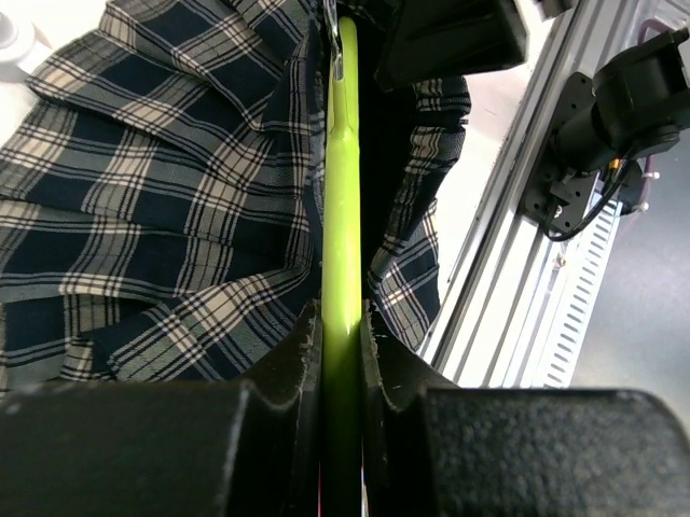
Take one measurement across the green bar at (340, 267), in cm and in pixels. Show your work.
Actual size: about 1.2 cm
Opposite edges: (322, 267), (360, 267)
Apparent size = 360 - 322 = 38 px
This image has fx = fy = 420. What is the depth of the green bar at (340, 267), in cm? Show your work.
Distance from the camera = focal length * actual size / apparent size = 420 * 1.2 / 38 = 13.3 cm
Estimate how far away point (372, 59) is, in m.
0.216
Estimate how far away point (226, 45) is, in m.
0.389
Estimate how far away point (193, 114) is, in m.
0.367
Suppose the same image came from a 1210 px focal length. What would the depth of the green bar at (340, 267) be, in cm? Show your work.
Distance from the camera = focal length * actual size / apparent size = 1210 * 1.2 / 38 = 38.2 cm
